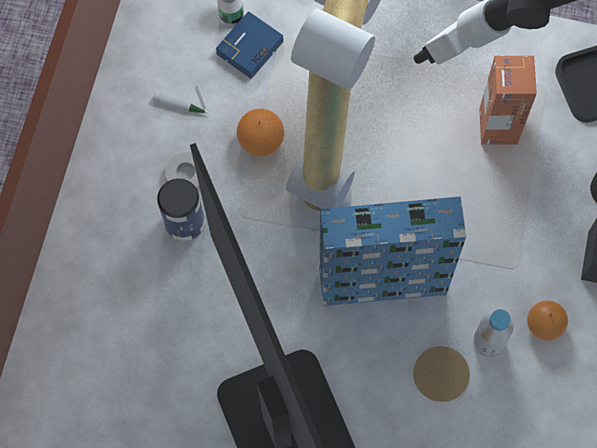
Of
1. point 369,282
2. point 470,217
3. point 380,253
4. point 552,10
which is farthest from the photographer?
point 552,10

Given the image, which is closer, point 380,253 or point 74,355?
point 380,253

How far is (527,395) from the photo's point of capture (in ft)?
6.806

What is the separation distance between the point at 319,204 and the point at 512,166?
35.2 centimetres

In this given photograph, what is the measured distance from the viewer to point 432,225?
1.856 meters

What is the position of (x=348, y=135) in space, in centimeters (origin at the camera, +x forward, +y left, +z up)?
(222.3, -8.4, 14.9)

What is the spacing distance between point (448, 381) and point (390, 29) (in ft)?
2.057

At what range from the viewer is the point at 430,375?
208.3cm

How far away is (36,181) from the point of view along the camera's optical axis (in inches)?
80.73

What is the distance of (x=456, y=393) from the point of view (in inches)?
81.60

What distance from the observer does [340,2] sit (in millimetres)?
1810

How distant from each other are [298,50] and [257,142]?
46.7 cm

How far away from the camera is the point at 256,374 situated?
2.080 meters

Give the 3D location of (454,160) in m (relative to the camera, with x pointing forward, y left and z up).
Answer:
(2.205, -0.261, 0.106)

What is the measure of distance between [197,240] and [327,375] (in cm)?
31.1

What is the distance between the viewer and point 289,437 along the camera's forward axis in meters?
1.972

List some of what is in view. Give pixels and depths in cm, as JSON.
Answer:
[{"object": "bottle", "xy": [493, 333], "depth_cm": 199.1}, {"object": "coaster", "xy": [441, 373], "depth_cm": 208.3}]

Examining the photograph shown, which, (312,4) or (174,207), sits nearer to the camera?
(174,207)
